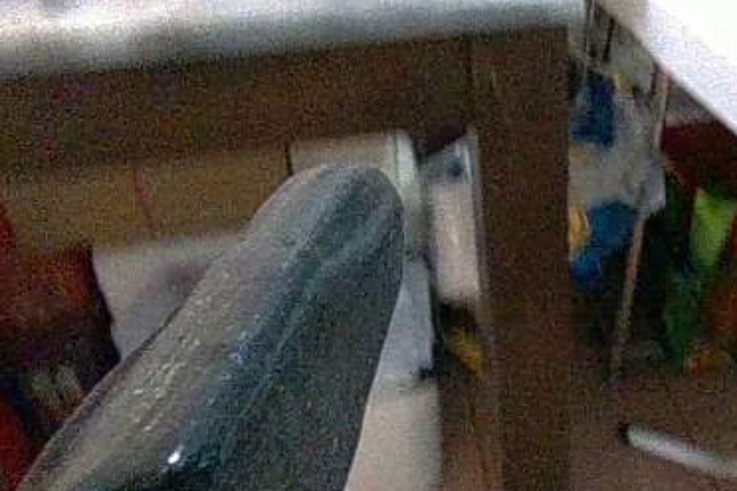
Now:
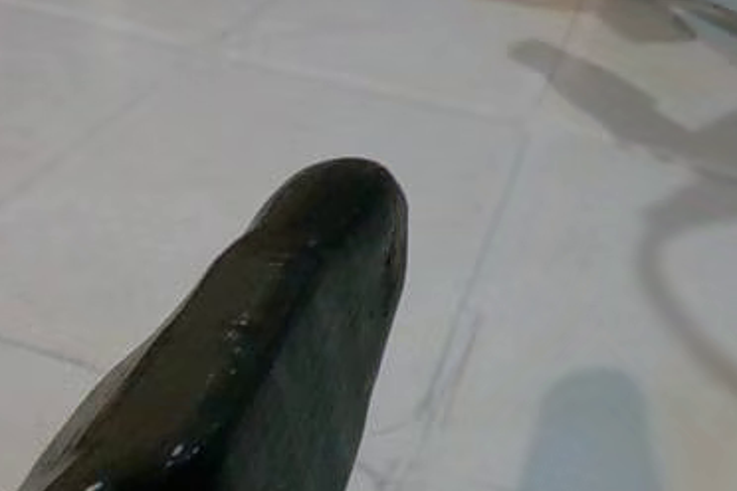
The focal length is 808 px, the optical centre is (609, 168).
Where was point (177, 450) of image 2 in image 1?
on the gripper
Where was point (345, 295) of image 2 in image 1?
on the gripper
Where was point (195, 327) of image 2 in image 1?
on the gripper
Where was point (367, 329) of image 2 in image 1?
on the gripper
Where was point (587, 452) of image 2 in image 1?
out of view
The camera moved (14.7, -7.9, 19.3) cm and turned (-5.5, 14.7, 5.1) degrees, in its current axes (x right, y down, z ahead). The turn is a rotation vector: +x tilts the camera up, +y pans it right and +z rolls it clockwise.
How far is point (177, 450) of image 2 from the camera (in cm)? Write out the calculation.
In image 1: it moves with the camera, so can't triangulate
Depth by eye ~ 5.6 cm
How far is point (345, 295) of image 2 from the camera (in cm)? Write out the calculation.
In image 1: it moves with the camera, so can't triangulate
Depth by eye ~ 7.9 cm
